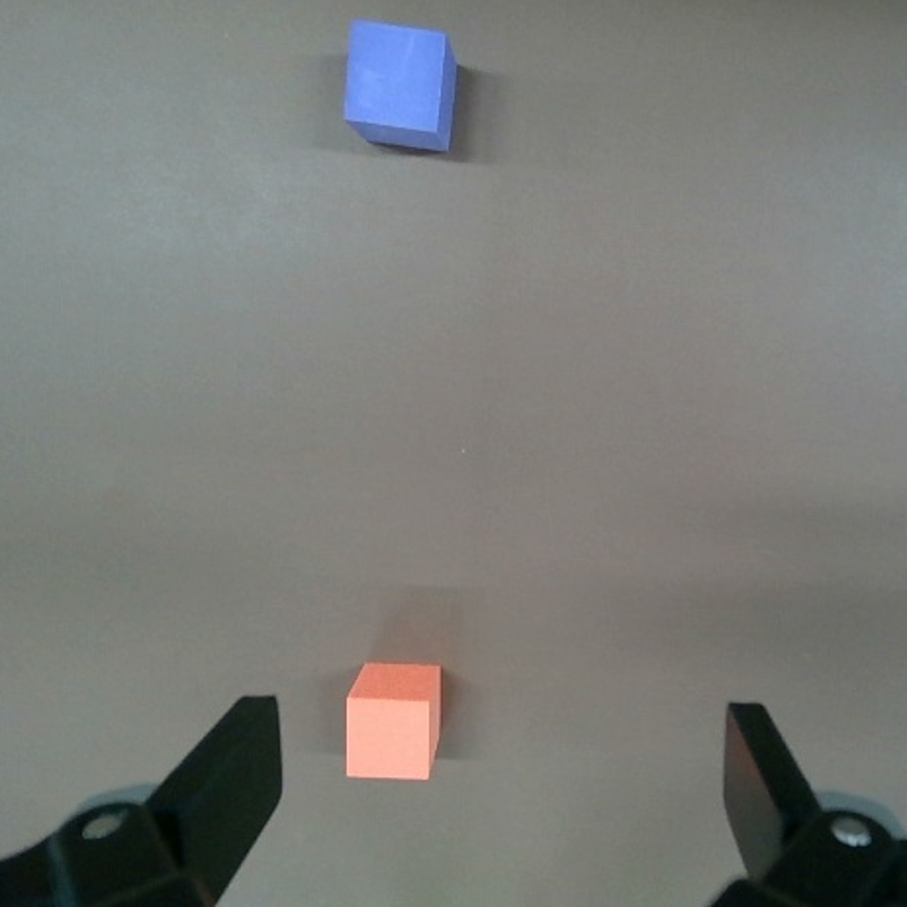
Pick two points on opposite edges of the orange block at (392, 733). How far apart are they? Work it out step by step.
Physical span ≈ 8.4 cm
Opposite edges: (391, 778), (395, 662)
Apparent span = √((395 - 391)² + (778 - 662)²) = 116 px
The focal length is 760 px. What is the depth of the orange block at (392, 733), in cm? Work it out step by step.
Depth = focal length · physical span / apparent span = 760 · 8.4 / 116 = 55.0 cm
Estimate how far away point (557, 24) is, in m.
0.522
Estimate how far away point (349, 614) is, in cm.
59.1
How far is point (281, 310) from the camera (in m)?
0.549
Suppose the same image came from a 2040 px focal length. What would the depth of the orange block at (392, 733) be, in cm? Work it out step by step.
Depth = focal length · physical span / apparent span = 2040 · 8.4 / 116 = 147.7 cm
